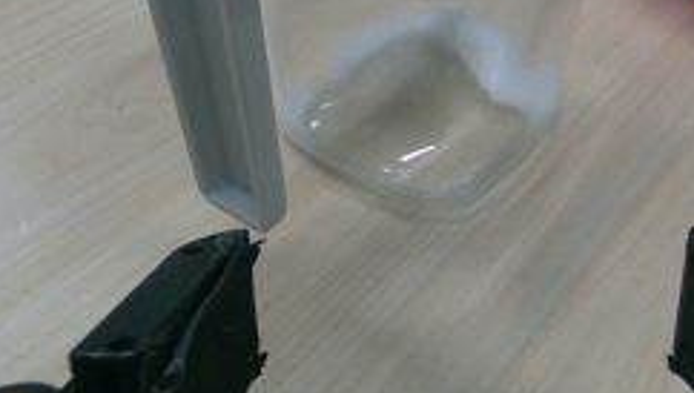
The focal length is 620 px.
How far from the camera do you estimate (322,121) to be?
0.196 meters

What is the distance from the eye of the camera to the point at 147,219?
6.88 inches

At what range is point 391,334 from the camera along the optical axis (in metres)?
0.144

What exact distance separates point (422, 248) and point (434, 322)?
0.023 m

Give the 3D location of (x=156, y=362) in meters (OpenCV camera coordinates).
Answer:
(-0.020, 0.018, 0.069)

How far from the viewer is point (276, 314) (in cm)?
15.0

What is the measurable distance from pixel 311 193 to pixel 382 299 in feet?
0.134

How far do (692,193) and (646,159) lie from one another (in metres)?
0.017

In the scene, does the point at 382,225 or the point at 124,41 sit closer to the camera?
the point at 382,225

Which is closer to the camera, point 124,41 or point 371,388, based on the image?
point 371,388

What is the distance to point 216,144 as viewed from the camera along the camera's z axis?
0.135 meters

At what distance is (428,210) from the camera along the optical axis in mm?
169

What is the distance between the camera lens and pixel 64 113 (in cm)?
20.7

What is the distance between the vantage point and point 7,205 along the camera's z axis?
0.595ft

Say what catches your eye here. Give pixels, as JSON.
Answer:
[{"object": "clear lidded jar", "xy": [414, 35]}]

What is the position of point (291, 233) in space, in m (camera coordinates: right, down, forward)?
(-0.014, 0.010, 0.167)

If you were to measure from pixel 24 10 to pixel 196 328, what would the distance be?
22.0 cm
